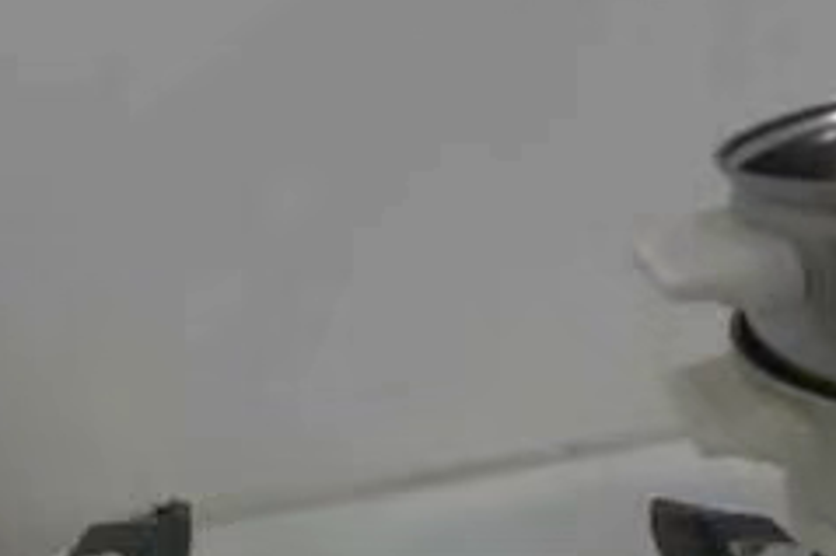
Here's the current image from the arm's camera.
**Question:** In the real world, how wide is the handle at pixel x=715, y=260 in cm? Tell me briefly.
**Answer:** The handle at pixel x=715, y=260: about 5.7 cm.

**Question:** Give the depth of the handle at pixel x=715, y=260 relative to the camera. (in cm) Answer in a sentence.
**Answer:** The handle at pixel x=715, y=260 sits about 39.5 cm away.

